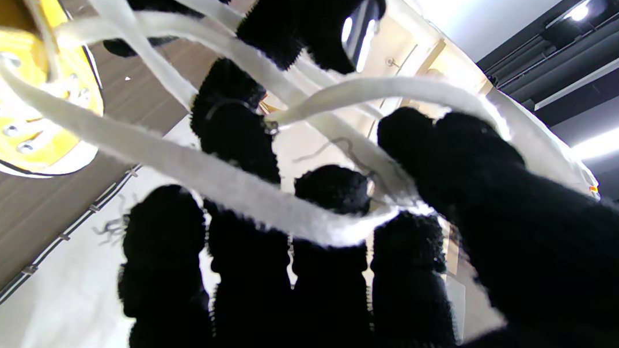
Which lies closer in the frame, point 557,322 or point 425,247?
point 557,322

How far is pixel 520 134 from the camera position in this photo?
0.93 m

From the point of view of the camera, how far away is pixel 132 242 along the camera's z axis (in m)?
0.09

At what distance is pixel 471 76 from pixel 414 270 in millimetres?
954

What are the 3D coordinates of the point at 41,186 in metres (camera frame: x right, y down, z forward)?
(-0.263, 0.012, 0.295)

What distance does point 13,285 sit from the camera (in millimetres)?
350

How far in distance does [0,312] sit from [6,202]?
169mm

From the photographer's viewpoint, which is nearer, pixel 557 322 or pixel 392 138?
pixel 557 322

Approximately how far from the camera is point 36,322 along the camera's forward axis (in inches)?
13.34

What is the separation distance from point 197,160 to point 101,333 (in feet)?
1.31

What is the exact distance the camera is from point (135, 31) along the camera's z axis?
0.11 metres

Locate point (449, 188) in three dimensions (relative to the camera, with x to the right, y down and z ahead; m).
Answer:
(0.030, 0.003, 0.068)

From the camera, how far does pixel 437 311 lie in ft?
0.35

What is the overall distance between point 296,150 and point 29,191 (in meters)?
0.39

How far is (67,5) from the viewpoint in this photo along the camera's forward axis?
0.627 ft

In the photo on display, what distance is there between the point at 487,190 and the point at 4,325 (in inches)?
19.15

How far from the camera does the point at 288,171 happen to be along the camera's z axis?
22.49 inches

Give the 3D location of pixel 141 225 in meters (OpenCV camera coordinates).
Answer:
(-0.047, 0.014, 0.086)

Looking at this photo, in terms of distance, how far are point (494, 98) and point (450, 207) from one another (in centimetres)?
103.0

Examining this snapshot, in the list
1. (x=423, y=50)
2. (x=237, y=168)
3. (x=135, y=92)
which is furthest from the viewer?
(x=423, y=50)

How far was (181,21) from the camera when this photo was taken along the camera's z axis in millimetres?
111

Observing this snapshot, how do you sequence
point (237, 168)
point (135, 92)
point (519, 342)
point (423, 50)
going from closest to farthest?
point (519, 342) → point (237, 168) → point (135, 92) → point (423, 50)
